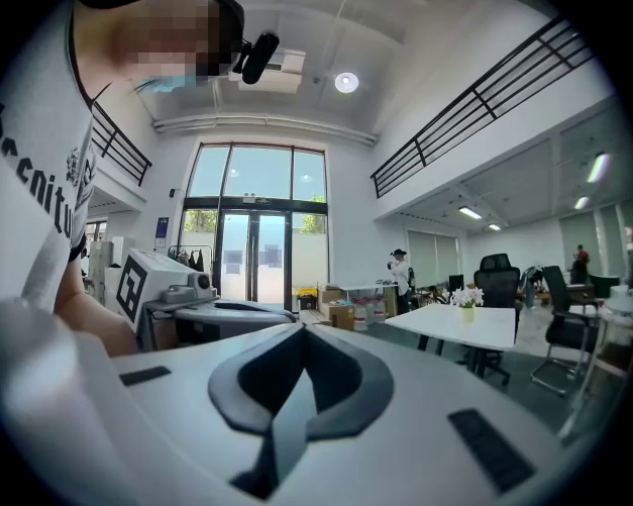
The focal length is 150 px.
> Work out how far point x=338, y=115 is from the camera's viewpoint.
3222 millimeters
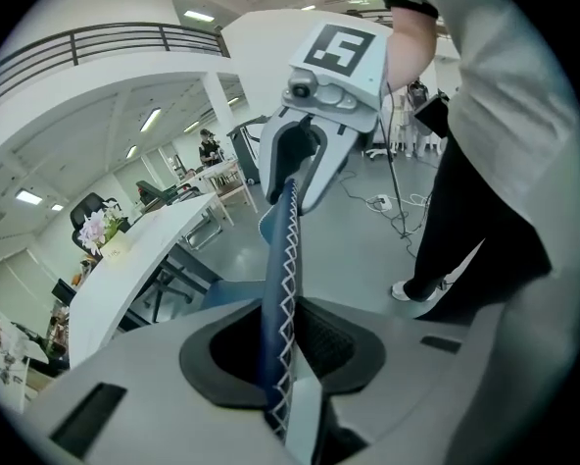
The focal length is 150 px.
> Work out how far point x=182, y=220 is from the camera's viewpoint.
391 millimeters
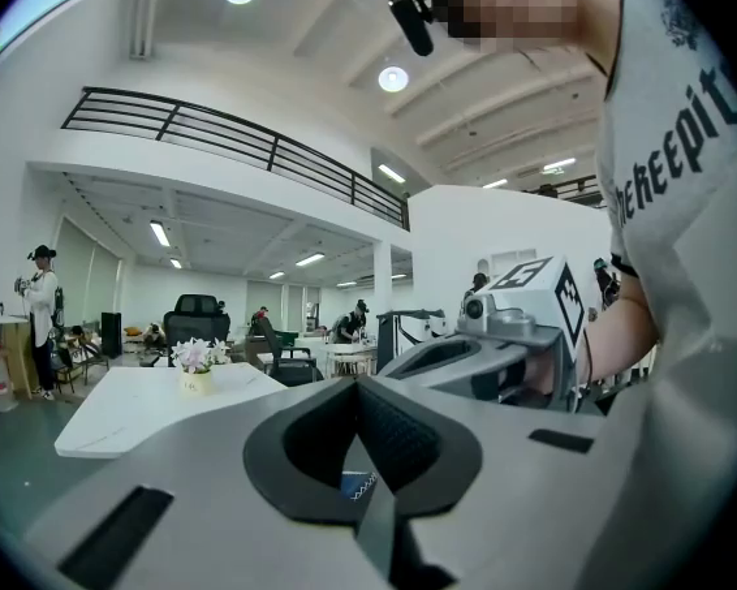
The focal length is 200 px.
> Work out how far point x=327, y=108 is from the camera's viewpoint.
2849 millimeters
